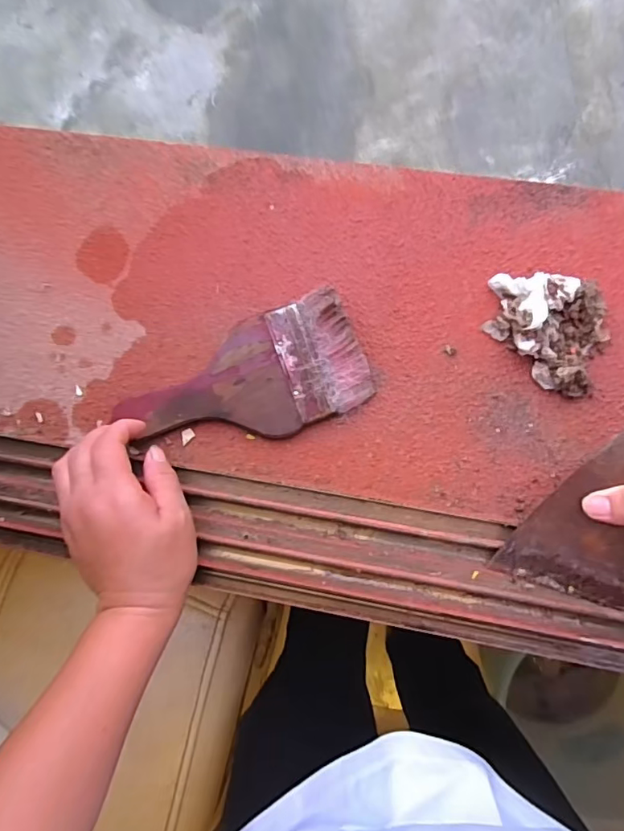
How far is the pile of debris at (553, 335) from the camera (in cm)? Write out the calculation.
Edge pixels: (483, 332), (608, 332)
True span across the line of sight ~ 8.8 cm
Span in pixels = 608 - 483 = 125 px
Focal length ~ 500 px
Depth = focal length * true span / span in pixels = 500 * 8.8 / 125 = 35.2 cm
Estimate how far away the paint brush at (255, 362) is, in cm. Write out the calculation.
Edge pixels: (112, 420), (350, 321)
True span across the line of sight ~ 19.2 cm
Span in pixels = sqrt((350 - 112)**2 + (420 - 321)**2) = 258 px
Depth = focal length * true span / span in pixels = 500 * 19.2 / 258 = 37.2 cm
